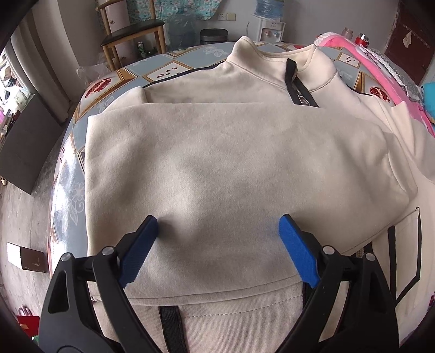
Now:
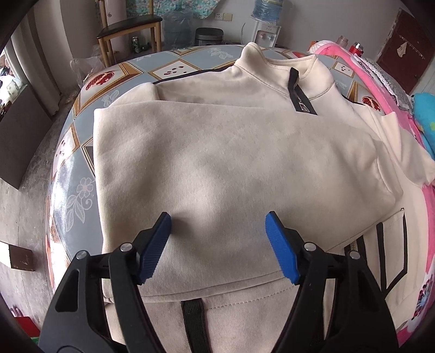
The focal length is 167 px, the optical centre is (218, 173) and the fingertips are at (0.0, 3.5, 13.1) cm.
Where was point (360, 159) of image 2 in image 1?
[368, 154]
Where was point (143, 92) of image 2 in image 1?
[132, 96]
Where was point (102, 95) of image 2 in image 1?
[99, 102]
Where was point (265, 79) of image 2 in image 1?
[259, 72]
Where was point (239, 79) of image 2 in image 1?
[230, 75]
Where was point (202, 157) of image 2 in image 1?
[185, 159]
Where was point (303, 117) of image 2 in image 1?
[301, 110]
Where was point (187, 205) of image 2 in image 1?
[167, 210]
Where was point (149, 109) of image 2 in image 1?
[135, 113]
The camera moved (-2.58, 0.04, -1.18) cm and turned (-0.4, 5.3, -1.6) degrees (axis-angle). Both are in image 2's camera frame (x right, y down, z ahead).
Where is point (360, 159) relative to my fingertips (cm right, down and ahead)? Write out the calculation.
Same point in image 1: (368, 154)
Lens distortion: large, but it has little effect on this depth
With the camera's turn undone = (368, 154) rotated by (0.4, -5.3, 1.6) degrees = (343, 158)
Disparity in x = 343 - 360 = -17 px
Pixels from centre = 343 - 218 = 125 px
Depth = (focal length · move right - pixels from centre · move ahead) / disparity = (167 · (-2.58) - 125 · (-1.18)) / (-17) = (-430.86 - (-147.5)) / (-17) = -283.36 / (-17) = 16.7 cm
Right of the camera ≈ 19.4 cm
Down from the camera ≈ -1.8 cm
From the fingertips = (right, down, depth) - fingertips = (19.4, -1.8, 16.7) - (0.0, 3.5, 13.1) = (19.4, -5.3, 3.6) cm
Would the fingertips close on that exact spot? no
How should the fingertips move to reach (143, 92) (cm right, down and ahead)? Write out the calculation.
Same point in image 1: (132, 96)
Lens distortion: too large to triangulate
Depth by eye ≈ 16.3 cm
Right of the camera ≈ -8.7 cm
Down from the camera ≈ -9.3 cm
From the fingertips = (right, down, depth) - fingertips = (-8.7, -9.3, 16.3) - (0.0, 3.5, 13.1) = (-8.7, -12.8, 3.2) cm
Would the fingertips close on that exact spot? no
